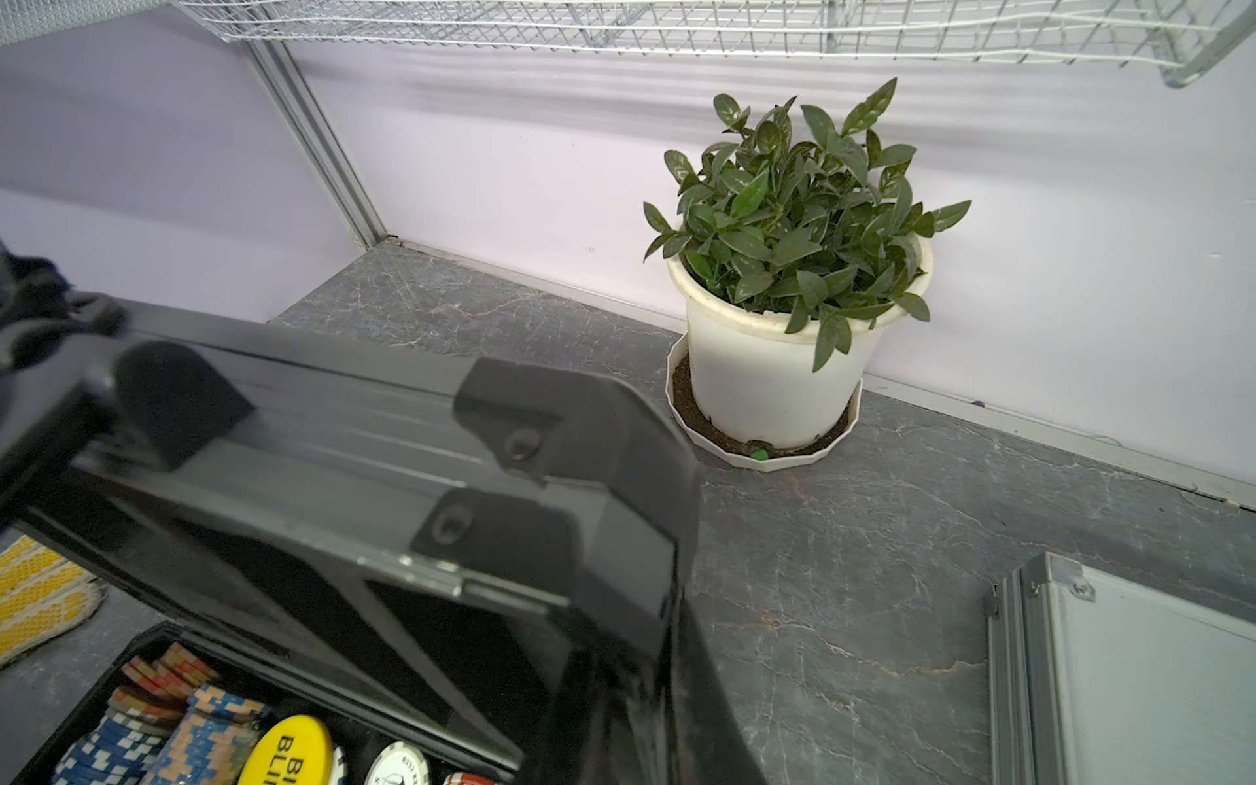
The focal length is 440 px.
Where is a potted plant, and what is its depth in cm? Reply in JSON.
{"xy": [795, 252], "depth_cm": 21.5}
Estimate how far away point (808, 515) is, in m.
0.32
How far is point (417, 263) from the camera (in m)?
0.61
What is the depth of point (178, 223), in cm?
47.0
